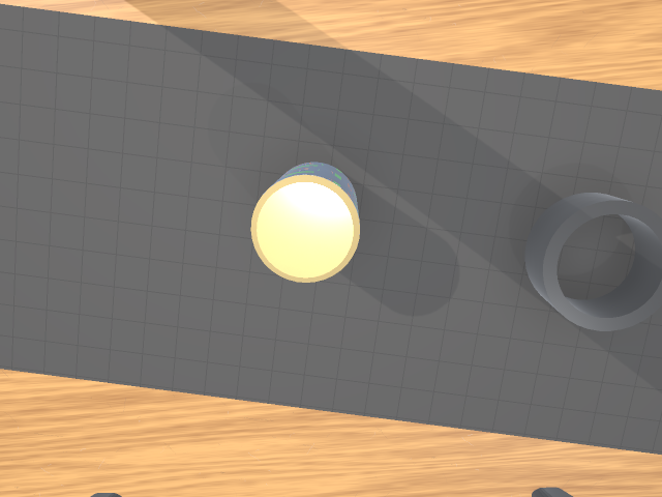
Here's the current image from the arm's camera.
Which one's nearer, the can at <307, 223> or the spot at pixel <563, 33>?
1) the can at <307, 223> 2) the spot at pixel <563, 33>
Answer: 1) the can at <307, 223>
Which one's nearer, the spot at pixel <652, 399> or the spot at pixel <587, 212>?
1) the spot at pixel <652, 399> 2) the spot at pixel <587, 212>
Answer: 2) the spot at pixel <587, 212>
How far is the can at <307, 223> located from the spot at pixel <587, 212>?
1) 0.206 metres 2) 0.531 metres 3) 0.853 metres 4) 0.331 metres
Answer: 1) 0.206 metres
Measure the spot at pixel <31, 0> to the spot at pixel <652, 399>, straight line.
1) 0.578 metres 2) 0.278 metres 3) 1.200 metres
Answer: 1) 0.578 metres
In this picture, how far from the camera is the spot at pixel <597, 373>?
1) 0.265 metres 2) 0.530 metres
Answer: 2) 0.530 metres
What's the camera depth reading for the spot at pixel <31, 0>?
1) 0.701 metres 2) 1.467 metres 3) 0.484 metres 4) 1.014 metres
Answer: 3) 0.484 metres
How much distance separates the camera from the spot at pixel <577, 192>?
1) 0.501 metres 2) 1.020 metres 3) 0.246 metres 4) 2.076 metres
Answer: 1) 0.501 metres
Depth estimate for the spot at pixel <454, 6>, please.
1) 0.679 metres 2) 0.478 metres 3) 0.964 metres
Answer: 2) 0.478 metres
